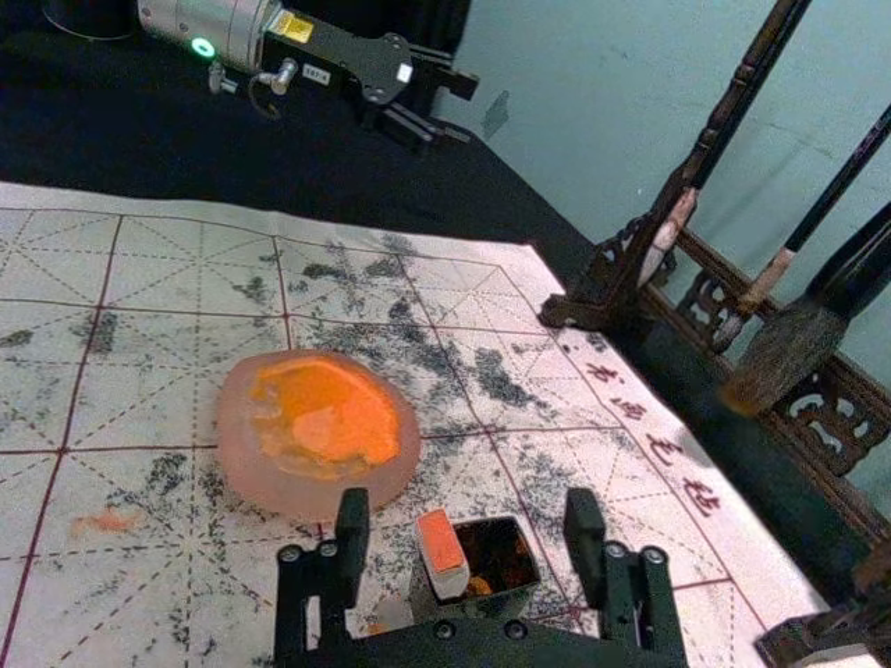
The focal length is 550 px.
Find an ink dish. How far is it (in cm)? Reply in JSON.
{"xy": [249, 468], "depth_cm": 22.5}
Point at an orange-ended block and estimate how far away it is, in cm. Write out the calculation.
Pixel: (446, 555)
Edge pixels: (424, 561), (462, 548)
Size in the image = √((462 - 424)² + (561 - 548)²) = 40 px
Actual size ≈ 1.1 cm
Distance from the camera = focal length · actual size / size in the image = 550 · 1.1 / 40 = 15.1 cm
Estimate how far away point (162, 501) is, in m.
0.216
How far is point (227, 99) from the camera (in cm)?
62.1
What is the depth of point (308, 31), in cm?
36.2
